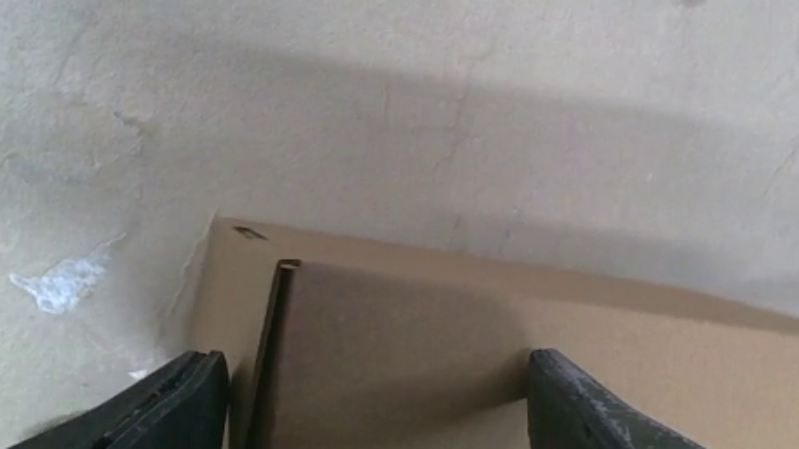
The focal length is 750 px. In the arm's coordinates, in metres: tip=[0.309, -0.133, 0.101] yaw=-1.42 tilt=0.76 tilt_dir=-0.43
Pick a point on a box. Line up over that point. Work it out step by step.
Box: pixel (373, 336)
Where the gripper would land: (374, 366)
Offset right in the picture ≈ -0.003 m
Offset up in the picture ≈ 0.009 m
Picture right, in the arm's axes = (cos(yaw), sin(yaw)) = (cos(-1.42), sin(-1.42)) = (0.150, -0.989)
Picture up, in the arm's axes = (-sin(yaw), cos(yaw)) = (0.989, 0.150)
Move = offset right * picture right + offset up * picture up = -0.003 * (0.150, -0.989) + 0.009 * (0.989, 0.150) = (0.008, 0.004) m
Goal = tip + move = (0.309, -0.133) + (0.008, 0.004) = (0.317, -0.129) m
Length of the move = sqrt(0.008^2 + 0.004^2) = 0.009 m
Lined up before moving (within 0.02 m)? 0.009 < 0.02, so yes
